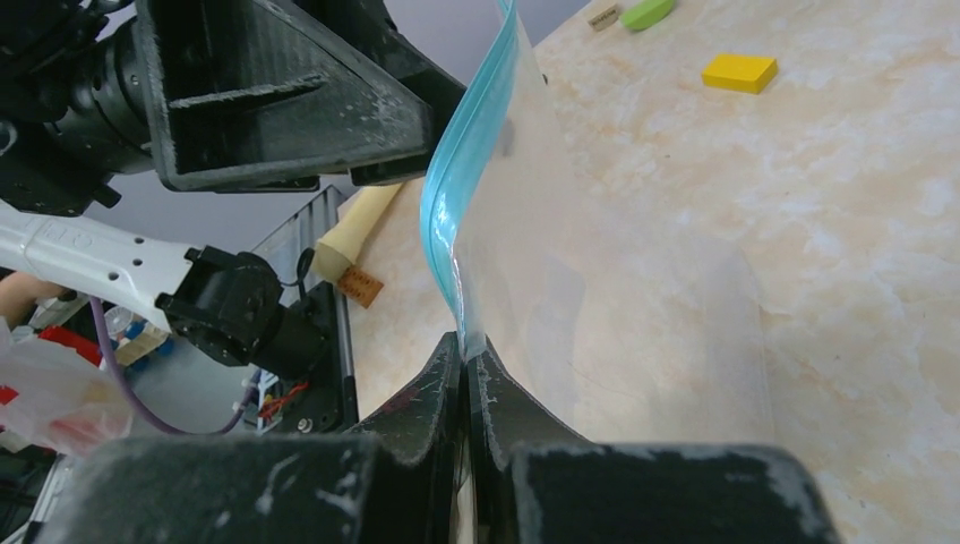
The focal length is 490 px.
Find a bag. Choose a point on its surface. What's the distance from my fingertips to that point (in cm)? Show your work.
Where the fingertips would meet: at (467, 343), depth ~ 14.9 cm
Bag: at (65, 408), depth ~ 59.0 cm
Ahead = object depth - fingertip depth = 59.0 - 14.9 = 44.1 cm
Right of the fingertips ~ -50.3 cm
Down from the fingertips ~ 14.2 cm
Straight-line distance = sqrt(ahead**2 + right**2 + down**2) = sqrt(44.1**2 + (-50.3)**2 + 14.2**2) = 68.4 cm
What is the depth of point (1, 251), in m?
0.369
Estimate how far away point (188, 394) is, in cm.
63.0
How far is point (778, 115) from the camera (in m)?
0.353
